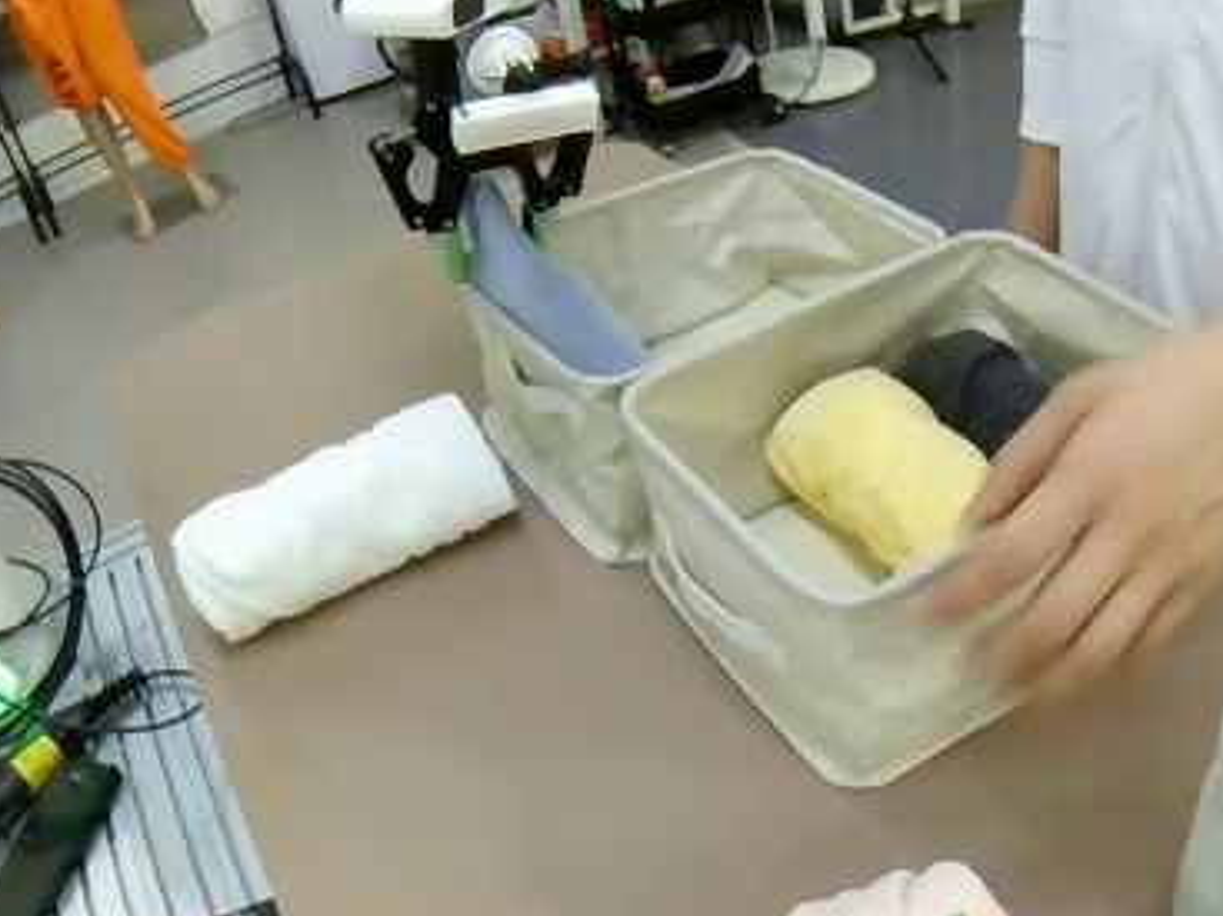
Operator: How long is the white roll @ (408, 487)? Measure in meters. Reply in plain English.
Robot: A ruler laid along the white roll @ (408, 487) would read about 0.210 m.
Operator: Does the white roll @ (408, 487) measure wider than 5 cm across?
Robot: yes
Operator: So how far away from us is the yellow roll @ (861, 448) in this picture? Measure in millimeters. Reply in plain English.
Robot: Measured from the camera, the yellow roll @ (861, 448) is 655 mm away.
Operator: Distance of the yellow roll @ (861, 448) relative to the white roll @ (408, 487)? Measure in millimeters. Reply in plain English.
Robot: A string stretched from the white roll @ (408, 487) to the yellow roll @ (861, 448) would measure 279 mm.
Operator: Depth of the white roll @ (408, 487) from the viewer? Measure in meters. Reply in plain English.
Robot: In camera coordinates, the white roll @ (408, 487) has a depth of 0.743 m.
